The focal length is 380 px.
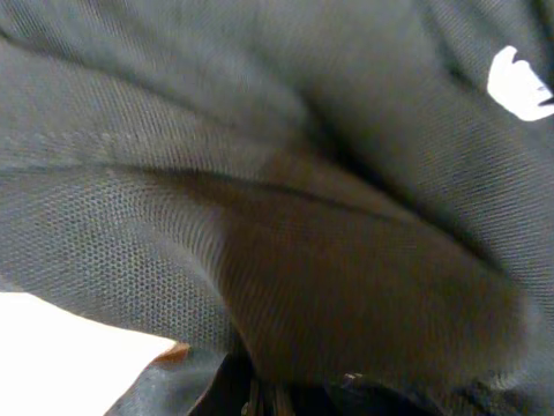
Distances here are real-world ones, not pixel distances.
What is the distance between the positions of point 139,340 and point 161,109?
0.248 ft

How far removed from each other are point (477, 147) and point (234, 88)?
0.062 metres

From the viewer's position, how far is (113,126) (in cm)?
8.6

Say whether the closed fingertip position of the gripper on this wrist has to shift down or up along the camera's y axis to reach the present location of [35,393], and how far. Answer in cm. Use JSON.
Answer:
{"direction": "down", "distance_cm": 2.8}

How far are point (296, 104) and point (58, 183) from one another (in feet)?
0.200

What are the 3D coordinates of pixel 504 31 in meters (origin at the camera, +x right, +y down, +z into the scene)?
(0.058, -0.045, 0.096)

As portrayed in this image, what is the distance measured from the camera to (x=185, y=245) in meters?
0.079

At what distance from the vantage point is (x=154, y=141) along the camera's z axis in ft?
0.283

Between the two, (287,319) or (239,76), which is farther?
(239,76)

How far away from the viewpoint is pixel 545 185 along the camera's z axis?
0.278ft

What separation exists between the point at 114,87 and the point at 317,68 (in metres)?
0.051

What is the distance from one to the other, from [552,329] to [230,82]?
0.098m

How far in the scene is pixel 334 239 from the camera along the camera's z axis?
0.085m

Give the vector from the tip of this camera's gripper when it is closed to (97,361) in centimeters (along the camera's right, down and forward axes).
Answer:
(-5.6, 1.6, 2.7)

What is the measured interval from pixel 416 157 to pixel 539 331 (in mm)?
48

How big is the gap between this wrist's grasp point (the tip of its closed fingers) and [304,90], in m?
0.066

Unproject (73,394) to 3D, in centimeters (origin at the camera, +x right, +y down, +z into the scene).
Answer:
(-6.8, 6.3, 12.3)

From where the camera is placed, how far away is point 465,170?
0.290ft

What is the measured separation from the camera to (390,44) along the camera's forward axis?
97 millimetres

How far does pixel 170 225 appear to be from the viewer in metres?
0.080

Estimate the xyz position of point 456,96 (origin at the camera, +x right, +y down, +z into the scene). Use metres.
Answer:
(0.044, -0.027, 0.093)

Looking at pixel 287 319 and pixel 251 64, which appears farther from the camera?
pixel 251 64

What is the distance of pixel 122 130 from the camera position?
86 millimetres

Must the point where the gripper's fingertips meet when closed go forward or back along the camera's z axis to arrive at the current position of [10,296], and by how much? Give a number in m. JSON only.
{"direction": "forward", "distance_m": 0.024}

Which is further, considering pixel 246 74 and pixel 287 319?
pixel 246 74
